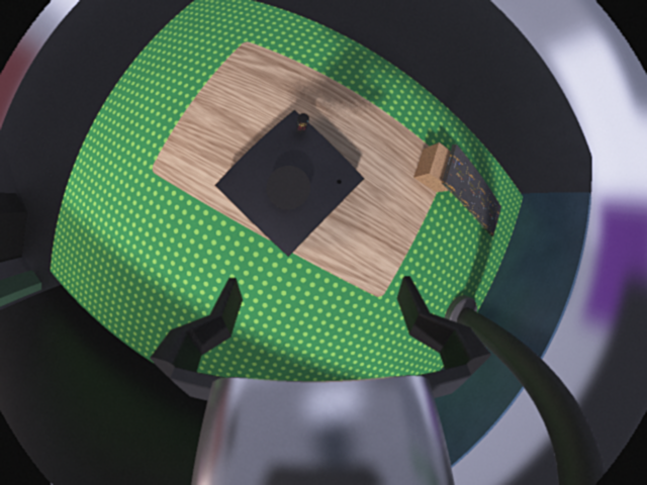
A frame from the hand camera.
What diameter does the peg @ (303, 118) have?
1.4 cm
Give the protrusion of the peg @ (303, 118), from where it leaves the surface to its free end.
3.6 cm
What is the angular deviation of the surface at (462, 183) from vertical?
75°
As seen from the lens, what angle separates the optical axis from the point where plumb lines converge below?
12°
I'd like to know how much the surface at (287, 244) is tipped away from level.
0°
